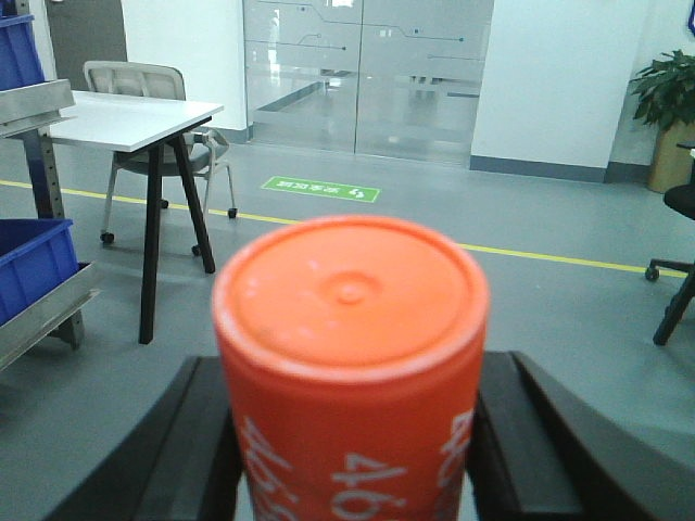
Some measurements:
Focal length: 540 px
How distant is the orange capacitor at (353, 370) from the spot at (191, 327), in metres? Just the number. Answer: 2.03
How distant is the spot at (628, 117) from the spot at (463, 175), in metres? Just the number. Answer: 1.17
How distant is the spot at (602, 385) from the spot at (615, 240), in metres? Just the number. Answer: 1.36
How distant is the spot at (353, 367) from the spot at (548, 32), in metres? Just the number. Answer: 3.98
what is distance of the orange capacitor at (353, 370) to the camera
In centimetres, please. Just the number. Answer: 7
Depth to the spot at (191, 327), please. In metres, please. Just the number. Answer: 1.99
